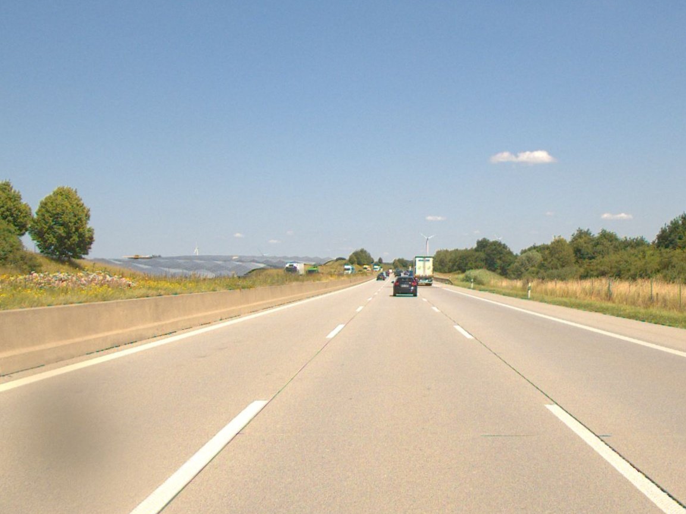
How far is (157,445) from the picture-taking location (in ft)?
28.7

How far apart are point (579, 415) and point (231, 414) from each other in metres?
3.87

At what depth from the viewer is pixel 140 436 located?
9.25 metres

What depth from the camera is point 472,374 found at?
1493 cm

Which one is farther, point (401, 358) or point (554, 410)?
point (401, 358)

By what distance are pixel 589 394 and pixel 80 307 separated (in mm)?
10232

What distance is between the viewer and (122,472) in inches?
298

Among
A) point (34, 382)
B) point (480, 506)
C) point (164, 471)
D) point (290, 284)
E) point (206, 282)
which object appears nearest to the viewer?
point (480, 506)

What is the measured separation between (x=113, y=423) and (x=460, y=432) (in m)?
3.59

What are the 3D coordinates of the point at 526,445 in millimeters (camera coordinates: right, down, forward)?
(1688, 1656, 8721)

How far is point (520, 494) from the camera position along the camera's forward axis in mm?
6635

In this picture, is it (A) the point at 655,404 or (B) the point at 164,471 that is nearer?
(B) the point at 164,471

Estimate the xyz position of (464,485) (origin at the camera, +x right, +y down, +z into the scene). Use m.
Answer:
(0.89, 1.61, 7.00)

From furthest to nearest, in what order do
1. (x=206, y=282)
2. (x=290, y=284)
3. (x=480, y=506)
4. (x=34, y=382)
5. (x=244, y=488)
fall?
(x=290, y=284) > (x=206, y=282) > (x=34, y=382) > (x=244, y=488) > (x=480, y=506)

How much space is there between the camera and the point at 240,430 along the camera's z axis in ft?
31.5

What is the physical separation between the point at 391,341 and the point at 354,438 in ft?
43.0

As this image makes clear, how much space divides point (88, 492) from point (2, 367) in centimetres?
833

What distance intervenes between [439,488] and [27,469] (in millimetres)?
3282

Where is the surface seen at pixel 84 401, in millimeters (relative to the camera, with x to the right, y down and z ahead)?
(-3087, 1659, 11775)

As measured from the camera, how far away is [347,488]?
692 centimetres

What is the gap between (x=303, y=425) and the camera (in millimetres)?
9938

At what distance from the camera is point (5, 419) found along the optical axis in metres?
10.4
